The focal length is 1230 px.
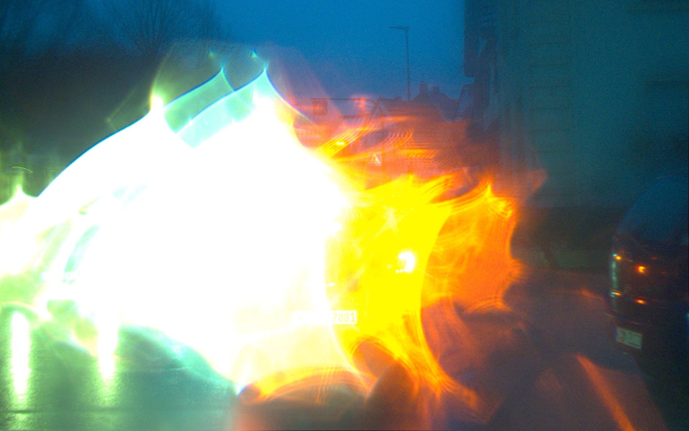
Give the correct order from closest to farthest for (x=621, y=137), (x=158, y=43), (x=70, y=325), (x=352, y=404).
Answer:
1. (x=352, y=404)
2. (x=70, y=325)
3. (x=621, y=137)
4. (x=158, y=43)

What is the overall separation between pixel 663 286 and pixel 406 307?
2425 millimetres

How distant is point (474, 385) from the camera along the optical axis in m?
9.58

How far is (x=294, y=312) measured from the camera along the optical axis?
31.7ft

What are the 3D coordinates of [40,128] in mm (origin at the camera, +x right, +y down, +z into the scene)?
(-7903, -2145, 32221)

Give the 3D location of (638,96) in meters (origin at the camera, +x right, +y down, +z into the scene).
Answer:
(5.16, -1.98, 21.40)

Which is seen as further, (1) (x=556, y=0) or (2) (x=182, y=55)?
(2) (x=182, y=55)

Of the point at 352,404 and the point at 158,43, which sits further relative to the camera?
the point at 158,43

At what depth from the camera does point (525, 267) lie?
20453 mm

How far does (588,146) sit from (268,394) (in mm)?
13053

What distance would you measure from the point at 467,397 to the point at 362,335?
1.01m

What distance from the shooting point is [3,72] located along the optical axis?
33229 mm

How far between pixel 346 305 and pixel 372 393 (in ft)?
2.31

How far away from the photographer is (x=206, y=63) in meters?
52.9

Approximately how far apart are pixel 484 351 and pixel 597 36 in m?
11.3

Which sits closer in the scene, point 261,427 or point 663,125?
point 261,427

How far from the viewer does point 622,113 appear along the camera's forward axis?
21418 mm

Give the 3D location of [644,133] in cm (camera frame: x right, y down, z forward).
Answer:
(527, -134, 2144)

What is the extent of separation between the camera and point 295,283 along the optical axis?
382 inches

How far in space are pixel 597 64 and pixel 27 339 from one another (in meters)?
10.8

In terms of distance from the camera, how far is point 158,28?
169 ft

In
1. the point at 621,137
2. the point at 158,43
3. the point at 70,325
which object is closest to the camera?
the point at 70,325

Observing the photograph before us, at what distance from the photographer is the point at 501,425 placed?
7.96m
